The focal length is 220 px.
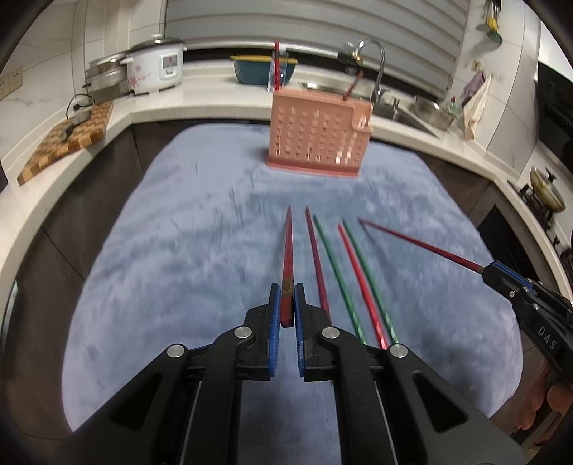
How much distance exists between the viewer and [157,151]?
58.9cm

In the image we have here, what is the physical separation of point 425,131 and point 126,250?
1.090m

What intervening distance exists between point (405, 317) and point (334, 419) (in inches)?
5.66

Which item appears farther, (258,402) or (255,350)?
(258,402)

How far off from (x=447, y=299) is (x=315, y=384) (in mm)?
217

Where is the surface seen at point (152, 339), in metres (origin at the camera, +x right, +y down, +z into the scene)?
(-0.131, 0.104, 0.167)

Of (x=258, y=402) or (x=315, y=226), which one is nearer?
(x=258, y=402)

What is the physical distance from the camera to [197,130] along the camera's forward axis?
49.8 centimetres

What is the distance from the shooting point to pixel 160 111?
19.00 inches

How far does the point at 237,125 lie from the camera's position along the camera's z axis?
53.4 cm

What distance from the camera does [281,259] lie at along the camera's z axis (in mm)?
258

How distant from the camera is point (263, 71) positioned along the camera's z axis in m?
0.645

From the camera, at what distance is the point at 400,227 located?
323 mm

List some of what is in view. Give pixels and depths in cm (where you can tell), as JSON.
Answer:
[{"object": "wooden cutting board", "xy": [71, 142]}, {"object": "teal bowl", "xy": [261, 72], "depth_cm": 64.9}, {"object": "red chopstick", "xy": [287, 250]}, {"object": "white rice cooker", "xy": [158, 68], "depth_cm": 53.2}, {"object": "blue-grey cloth", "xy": [179, 268], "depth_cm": 22.6}, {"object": "pink perforated utensil holder", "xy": [319, 140], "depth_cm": 35.5}]

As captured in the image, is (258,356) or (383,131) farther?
(383,131)

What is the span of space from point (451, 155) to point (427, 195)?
0.436m

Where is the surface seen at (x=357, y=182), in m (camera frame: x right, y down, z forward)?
(0.134, -0.095, 0.397)

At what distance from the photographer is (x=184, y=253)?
24.2 cm
